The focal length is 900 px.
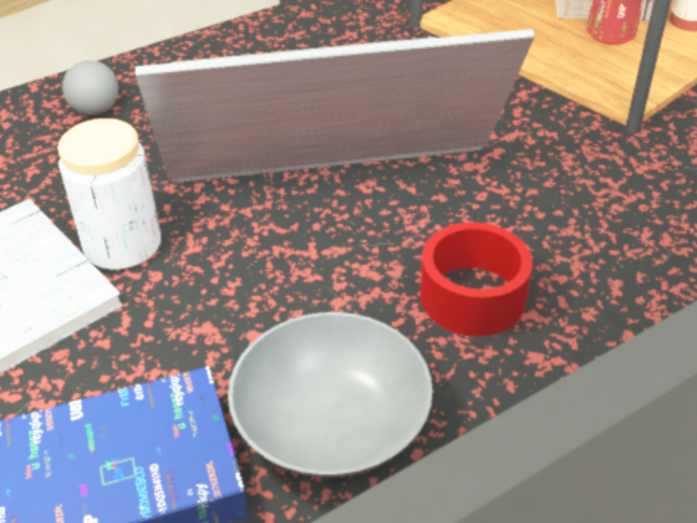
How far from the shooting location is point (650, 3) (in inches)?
44.66

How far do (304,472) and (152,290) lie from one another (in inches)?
10.63

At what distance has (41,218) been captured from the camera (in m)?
0.875

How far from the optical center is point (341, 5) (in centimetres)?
121.8

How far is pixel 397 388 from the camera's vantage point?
718 mm

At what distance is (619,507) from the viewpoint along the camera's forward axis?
11.77 inches

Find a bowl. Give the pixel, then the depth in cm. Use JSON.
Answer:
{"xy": [330, 394], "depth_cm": 72.9}

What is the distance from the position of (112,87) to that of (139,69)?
29.0 cm

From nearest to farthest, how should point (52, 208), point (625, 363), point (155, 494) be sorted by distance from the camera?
1. point (625, 363)
2. point (155, 494)
3. point (52, 208)

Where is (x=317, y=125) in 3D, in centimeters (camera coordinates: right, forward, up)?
(-3.0, 86.6, 13.1)

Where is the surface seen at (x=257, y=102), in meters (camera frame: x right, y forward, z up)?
(-0.082, 0.806, 0.143)

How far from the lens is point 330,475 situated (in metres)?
0.633

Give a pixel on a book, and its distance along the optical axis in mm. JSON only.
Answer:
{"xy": [108, 478], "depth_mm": 639}

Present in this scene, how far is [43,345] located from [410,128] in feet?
1.325

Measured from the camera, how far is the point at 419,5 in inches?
45.07

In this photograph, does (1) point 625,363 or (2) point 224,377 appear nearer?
(1) point 625,363

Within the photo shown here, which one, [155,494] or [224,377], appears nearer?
[155,494]

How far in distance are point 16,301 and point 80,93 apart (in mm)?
297

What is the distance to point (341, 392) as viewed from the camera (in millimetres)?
730
